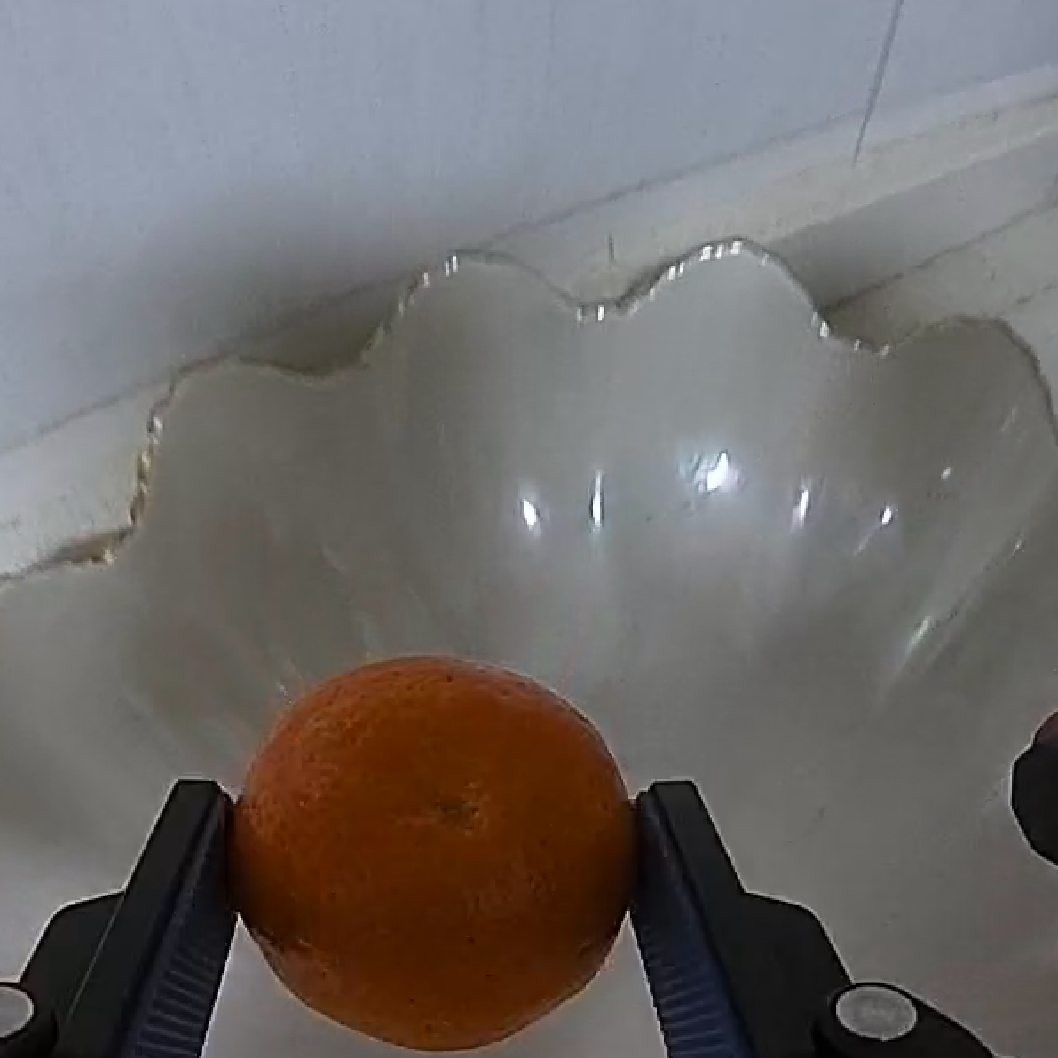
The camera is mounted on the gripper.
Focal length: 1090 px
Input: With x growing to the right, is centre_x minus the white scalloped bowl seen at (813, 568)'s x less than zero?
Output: yes
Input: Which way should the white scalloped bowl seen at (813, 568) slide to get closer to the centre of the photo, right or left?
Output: left
